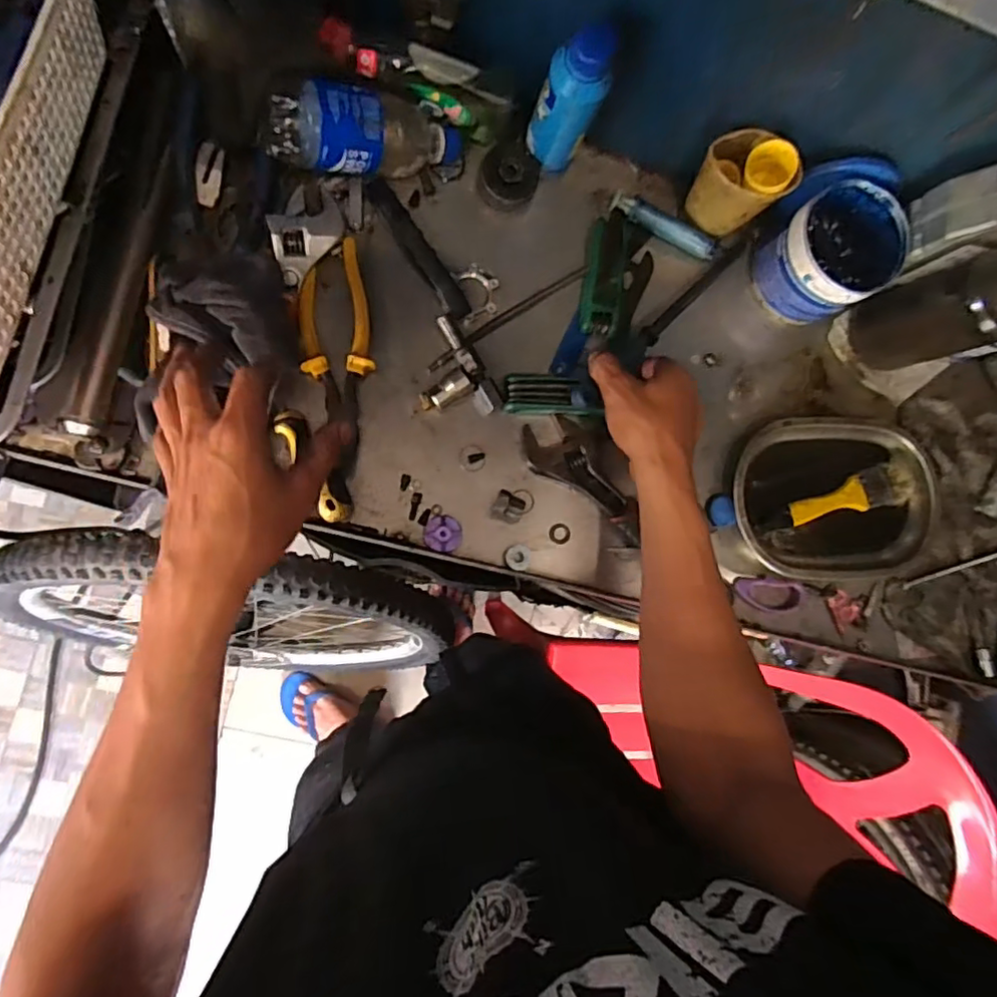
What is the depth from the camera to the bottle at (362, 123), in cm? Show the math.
Opposite edges: (267, 115), (463, 154)
Physical span parallel to the image plane ≈ 17.0 cm
Span in pixels = √((463 − 267)² + (154 − 115)²) = 200 px
Focal length ≈ 610 px
Distance = focal length × physical span / span in pixels = 610 × 17.0 / 200 = 51.9 cm
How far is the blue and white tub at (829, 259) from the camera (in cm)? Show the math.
Opposite edges: (758, 298), (900, 204)
Physical span parallel to the image plane ≈ 16.1 cm
Span in pixels = √((900 − 758)² + (298 − 204)²) = 170 px
Distance = focal length × physical span / span in pixels = 610 × 16.1 / 170 = 57.8 cm
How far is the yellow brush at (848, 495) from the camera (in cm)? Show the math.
Opposite edges: (788, 507), (909, 481)
Physical span parallel to the image plane ≈ 12.4 cm
Span in pixels = √((909 − 788)² + (507 − 481)²) = 124 px
Distance = focal length × physical span / span in pixels = 610 × 12.4 / 124 = 61.0 cm
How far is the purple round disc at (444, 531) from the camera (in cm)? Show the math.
Opposite edges: (442, 513), (442, 553)
Physical span parallel to the image plane ≈ 3.6 cm
Span in pixels = 553 − 513 = 40 px
Distance = focal length × physical span / span in pixels = 610 × 3.6 / 40 = 54.9 cm
